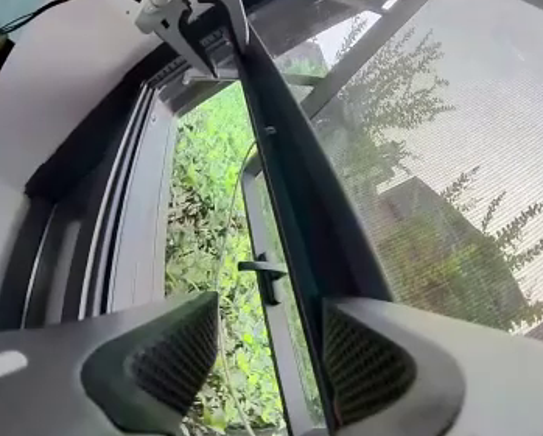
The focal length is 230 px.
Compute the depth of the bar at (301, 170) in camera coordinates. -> Approximately 12.3 cm.
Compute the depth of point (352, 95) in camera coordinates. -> Approximately 47.5 cm.
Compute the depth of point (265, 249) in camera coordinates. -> Approximately 56.8 cm.
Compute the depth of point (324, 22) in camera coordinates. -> Approximately 39.7 cm.
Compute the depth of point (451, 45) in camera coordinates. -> Approximately 30.7 cm.
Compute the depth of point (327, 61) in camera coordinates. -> Approximately 47.9 cm.
